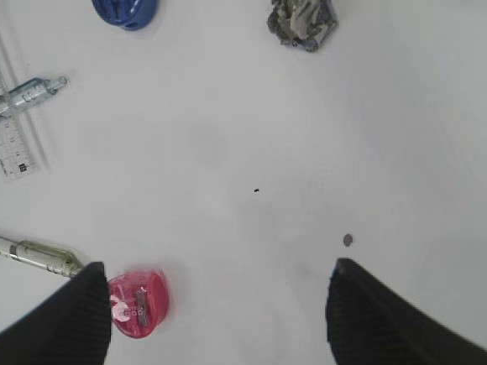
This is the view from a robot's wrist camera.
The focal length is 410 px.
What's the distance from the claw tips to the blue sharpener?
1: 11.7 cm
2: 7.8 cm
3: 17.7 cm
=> 3
